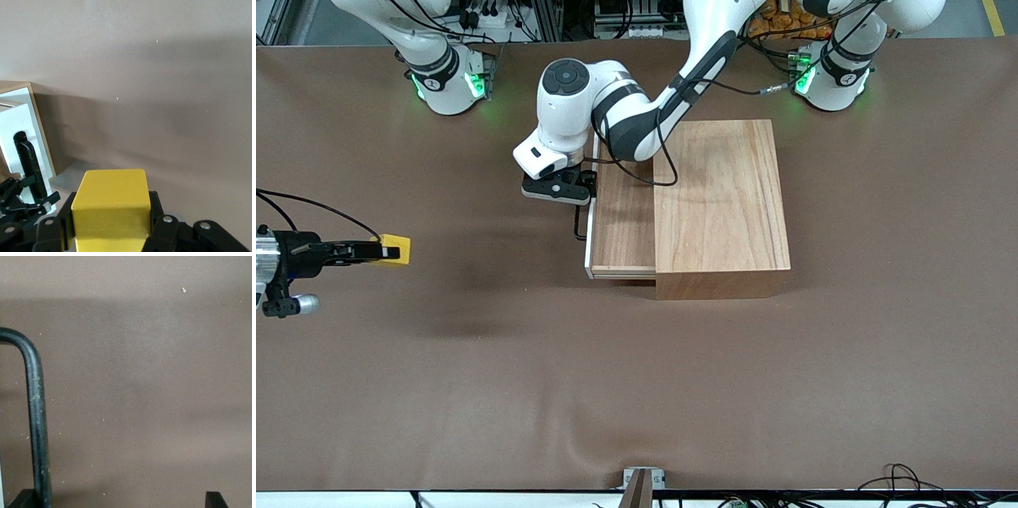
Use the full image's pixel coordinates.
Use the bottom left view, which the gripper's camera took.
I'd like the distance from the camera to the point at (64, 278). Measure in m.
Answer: Approximately 0.297m.
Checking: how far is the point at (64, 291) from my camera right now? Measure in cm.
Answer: Close to 29.6cm.
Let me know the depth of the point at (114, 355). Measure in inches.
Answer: It's roughly 11.8in from the lens.
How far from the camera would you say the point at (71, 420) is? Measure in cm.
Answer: I'd say 29.3cm.
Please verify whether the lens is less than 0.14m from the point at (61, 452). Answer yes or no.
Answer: no
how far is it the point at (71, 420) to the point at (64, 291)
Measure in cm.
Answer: ~13.3cm
